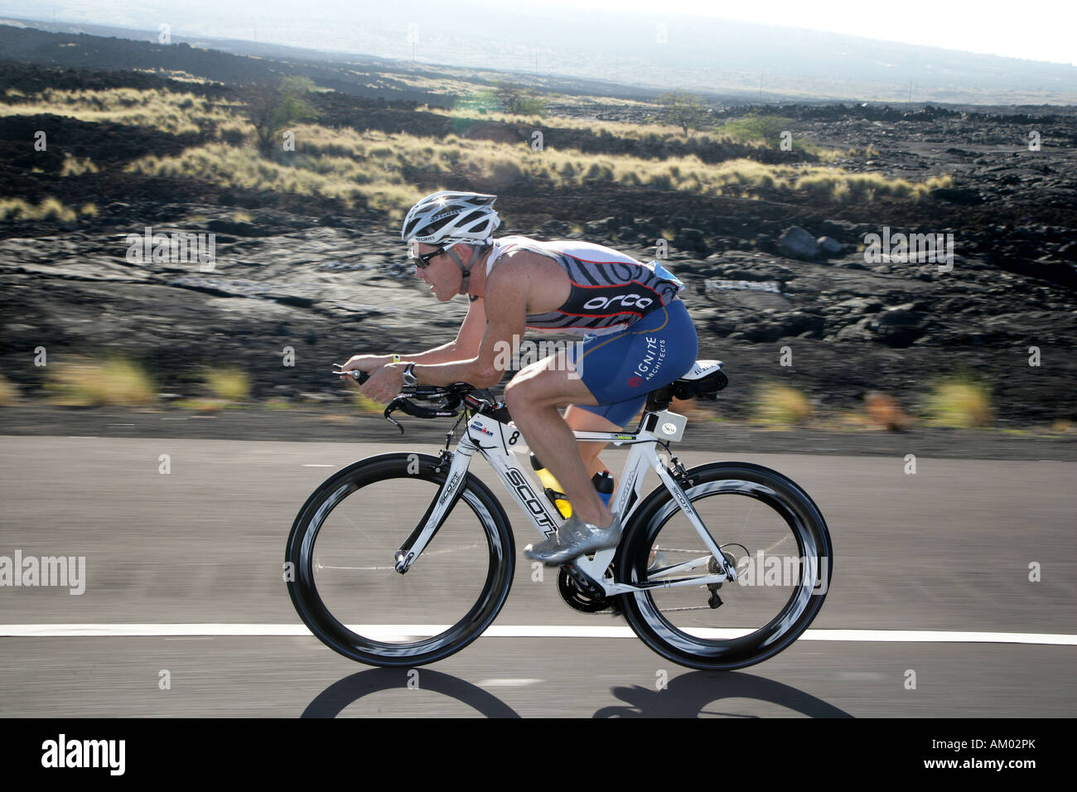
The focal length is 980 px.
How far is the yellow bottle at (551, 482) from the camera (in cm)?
394.7
